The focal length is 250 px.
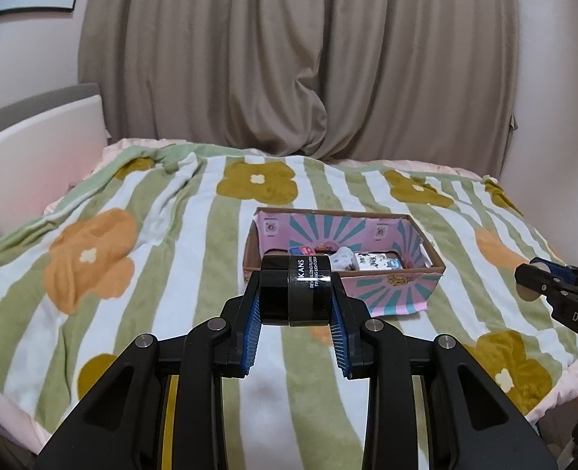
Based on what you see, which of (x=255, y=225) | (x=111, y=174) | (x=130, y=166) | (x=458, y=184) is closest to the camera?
(x=255, y=225)

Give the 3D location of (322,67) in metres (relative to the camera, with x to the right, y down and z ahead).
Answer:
(0.125, -0.643, 0.786)

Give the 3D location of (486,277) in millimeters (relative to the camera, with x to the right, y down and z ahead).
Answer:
(463, 109, 436)

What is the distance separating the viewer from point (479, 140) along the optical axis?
962 millimetres

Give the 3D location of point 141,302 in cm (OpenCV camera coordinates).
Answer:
(-25.7, 12.2, 36.3)

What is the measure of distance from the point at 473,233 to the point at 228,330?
671 mm

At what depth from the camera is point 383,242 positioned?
1.603 feet

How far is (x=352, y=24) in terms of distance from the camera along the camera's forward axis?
2.123 feet

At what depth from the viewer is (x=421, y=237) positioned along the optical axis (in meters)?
0.406

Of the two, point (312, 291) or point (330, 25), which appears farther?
point (330, 25)

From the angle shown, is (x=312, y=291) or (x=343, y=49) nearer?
(x=312, y=291)

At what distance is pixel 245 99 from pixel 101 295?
0.811m

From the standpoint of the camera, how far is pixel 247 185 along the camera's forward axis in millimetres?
708

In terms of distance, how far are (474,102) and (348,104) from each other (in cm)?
73.2

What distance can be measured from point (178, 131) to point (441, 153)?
1.250 metres

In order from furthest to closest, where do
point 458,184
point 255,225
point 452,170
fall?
point 452,170, point 458,184, point 255,225

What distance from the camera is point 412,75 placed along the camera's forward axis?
0.834 meters

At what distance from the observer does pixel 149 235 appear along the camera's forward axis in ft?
1.639

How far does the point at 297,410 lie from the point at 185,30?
1.189 metres

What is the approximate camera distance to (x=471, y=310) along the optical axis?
38.7cm

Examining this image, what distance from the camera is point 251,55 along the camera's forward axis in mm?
744

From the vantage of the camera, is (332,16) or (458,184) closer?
(332,16)

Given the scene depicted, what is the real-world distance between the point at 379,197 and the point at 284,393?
0.627 meters
